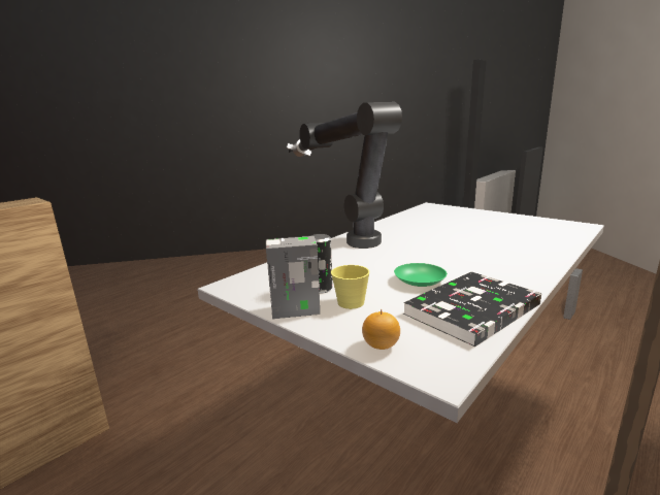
Query: Which is closer: the box at pixel x=293, y=276, the bowl at pixel x=420, y=274?
Result: I'd say the box.
Query: Which has the larger distance to the camera, the book at pixel x=472, y=306 or the surface at x=275, y=460?
Result: That's the surface at x=275, y=460.
Query: How far does the camera sit from the surface at x=623, y=377, in meters?
Result: 1.962 m or so.
Query: is the cup at pixel x=351, y=288 nearer to camera compared to the surface at x=223, y=389
Result: Yes.
Query: the depth at the surface at x=388, y=337, in meters?
Result: It's 0.699 m away.
